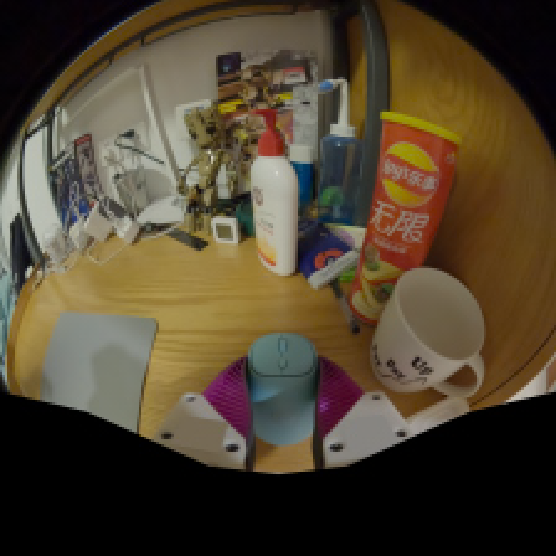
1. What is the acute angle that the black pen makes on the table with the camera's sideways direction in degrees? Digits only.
78
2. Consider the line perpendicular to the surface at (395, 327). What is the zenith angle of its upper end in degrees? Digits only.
89
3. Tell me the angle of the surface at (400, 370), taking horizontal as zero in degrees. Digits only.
86
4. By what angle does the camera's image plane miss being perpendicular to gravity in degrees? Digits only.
46
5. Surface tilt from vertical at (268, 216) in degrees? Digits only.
3
